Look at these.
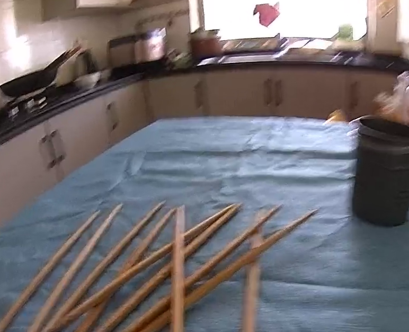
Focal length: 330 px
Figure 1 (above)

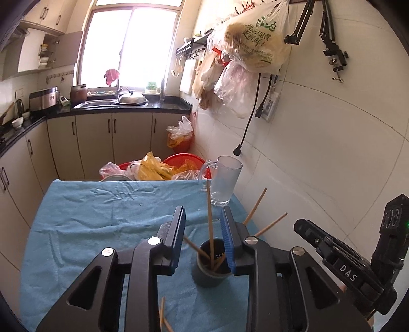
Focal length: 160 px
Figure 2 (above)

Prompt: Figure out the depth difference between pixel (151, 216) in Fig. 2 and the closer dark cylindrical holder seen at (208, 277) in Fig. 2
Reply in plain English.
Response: The distance from the camera to pixel (151, 216) in Fig. 2 exceeds that to the dark cylindrical holder seen at (208, 277) in Fig. 2 by 18.4 centimetres.

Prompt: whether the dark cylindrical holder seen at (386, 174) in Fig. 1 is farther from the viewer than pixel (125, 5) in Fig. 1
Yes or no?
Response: No.

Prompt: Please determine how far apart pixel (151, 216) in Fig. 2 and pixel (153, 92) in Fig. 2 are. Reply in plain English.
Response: Taking depth into account, pixel (151, 216) in Fig. 2 and pixel (153, 92) in Fig. 2 are 165.9 centimetres apart.

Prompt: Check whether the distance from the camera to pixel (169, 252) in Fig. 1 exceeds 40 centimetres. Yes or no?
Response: No.

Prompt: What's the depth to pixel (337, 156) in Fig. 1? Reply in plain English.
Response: As far as I can tell, pixel (337, 156) in Fig. 1 is 47.7 centimetres from the camera.

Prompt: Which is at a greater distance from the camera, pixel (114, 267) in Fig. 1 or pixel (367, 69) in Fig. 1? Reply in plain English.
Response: Measured from the camera, the farther of pixel (114, 267) in Fig. 1 and pixel (367, 69) in Fig. 1 is pixel (367, 69) in Fig. 1.

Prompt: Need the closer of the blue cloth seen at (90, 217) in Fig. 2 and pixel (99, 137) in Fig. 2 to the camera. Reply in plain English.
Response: Comparing the blue cloth seen at (90, 217) in Fig. 2 with pixel (99, 137) in Fig. 2, the nearer to the camera is the blue cloth seen at (90, 217) in Fig. 2.

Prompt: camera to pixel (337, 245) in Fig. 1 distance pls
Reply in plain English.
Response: The estimated depth of pixel (337, 245) in Fig. 1 from the camera is 27.9 centimetres.

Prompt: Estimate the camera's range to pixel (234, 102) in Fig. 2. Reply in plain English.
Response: Relative to the camera, pixel (234, 102) in Fig. 2 sits at a depth of 60.7 centimetres.

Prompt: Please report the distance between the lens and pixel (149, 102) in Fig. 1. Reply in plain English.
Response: In camera coordinates, pixel (149, 102) in Fig. 1 has a depth of 187.4 centimetres.

